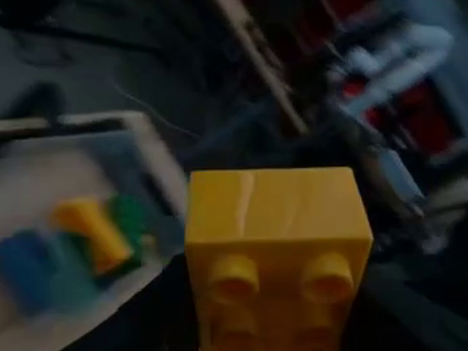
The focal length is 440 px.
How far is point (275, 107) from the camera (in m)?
2.759
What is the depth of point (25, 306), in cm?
33.9
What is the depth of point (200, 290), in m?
0.082
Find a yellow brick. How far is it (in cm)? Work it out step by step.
Pixel: (276, 228)
Opposite edges: (193, 291), (357, 288)
Span in the image = √((357 - 193)² + (291 - 288)²) = 164 px
Physical span ≈ 3.0 cm
Depth = focal length × physical span / span in the image = 440 × 3.0 / 164 = 8.0 cm
